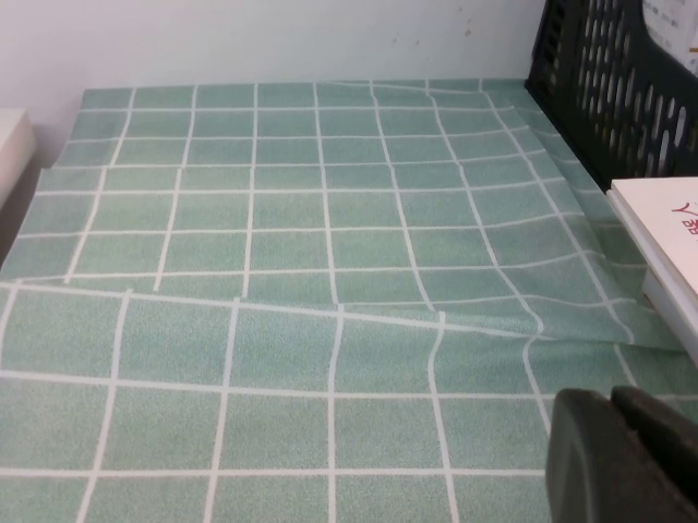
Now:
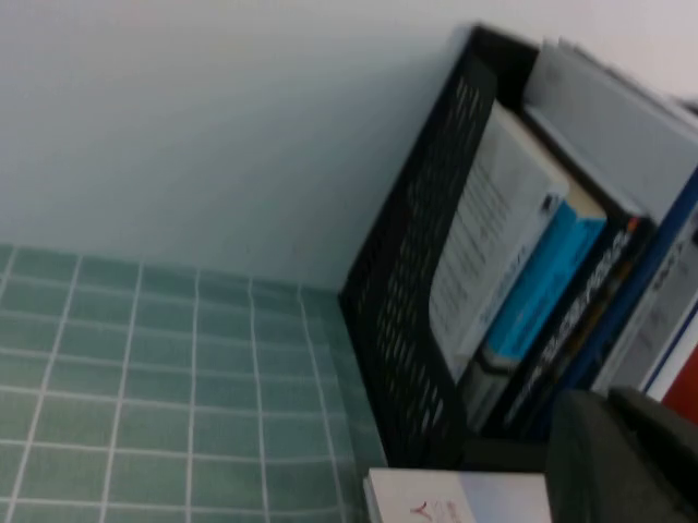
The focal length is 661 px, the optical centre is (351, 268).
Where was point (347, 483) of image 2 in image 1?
[581, 232]
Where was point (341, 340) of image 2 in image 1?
[540, 120]
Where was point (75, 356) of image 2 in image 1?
[273, 163]
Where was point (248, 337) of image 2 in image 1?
[436, 130]
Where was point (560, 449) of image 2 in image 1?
on the gripper
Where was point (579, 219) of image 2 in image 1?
out of view
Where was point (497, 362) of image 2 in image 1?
out of view
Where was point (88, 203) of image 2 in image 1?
[253, 24]
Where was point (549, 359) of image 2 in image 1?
out of view
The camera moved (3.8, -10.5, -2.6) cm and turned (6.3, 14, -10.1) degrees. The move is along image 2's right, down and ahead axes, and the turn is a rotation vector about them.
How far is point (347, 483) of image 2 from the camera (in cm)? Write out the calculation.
Same point in image 1: (581, 232)
Lens distortion: small
Corrected for the turn = (581, 232) rotated by (-6.3, -14, 10.1) degrees = (408, 330)
Shift in y = 330 - 483 = -153 px
Pixels from centre = 330 - 268 = 62 px
Depth = (focal length * move down - pixels from centre * move ahead) / shift = (661 * (-10.5) - 62 * (-2.6)) / (-153) = (-6940.5 - (-161.2)) / (-153) = -6779.3 / (-153) = 44.3 cm
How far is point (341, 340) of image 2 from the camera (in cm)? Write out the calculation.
Same point in image 1: (540, 120)
Lens distortion: small
Corrected for the turn = (540, 120) rotated by (-6.3, -14, 10.1) degrees = (388, 219)
Shift in y = 219 - 340 = -121 px
Pixels from centre = 219 - 268 = -49 px
Depth = (focal length * move down - pixels from centre * move ahead) / shift = (661 * (-10.5) - (-49) * (-2.6)) / (-121) = (-6940.5 - 127.4) / (-121) = -7067.9 / (-121) = 58.4 cm
